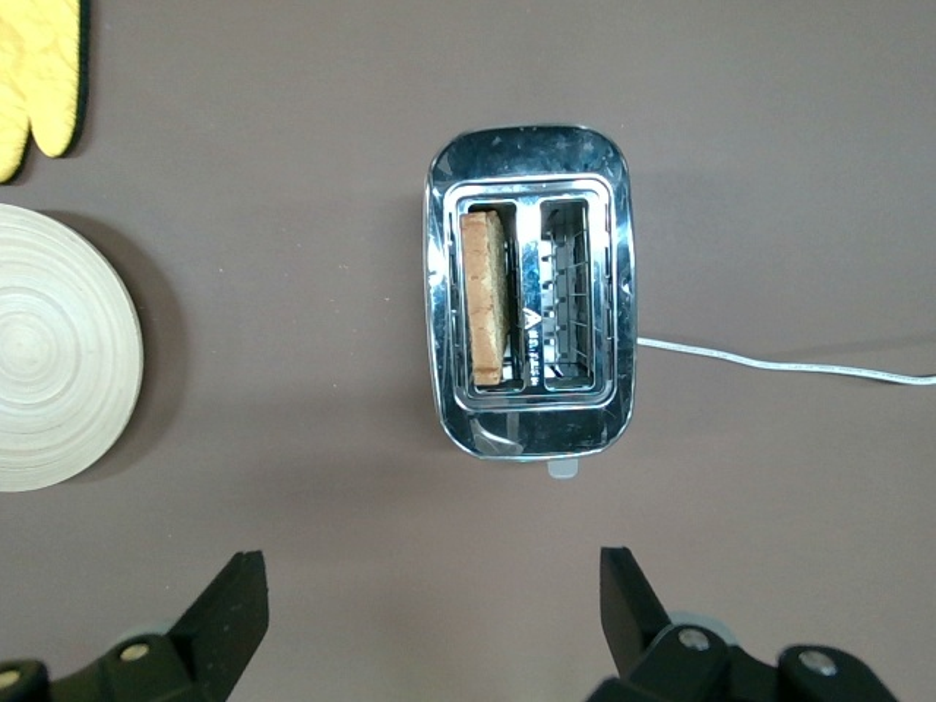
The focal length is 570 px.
(1) I need to center on the bread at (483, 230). Shift left or right?
Solution: right
(2) camera to the bread distance pls
[centimeters]
Solution: 41.4 cm
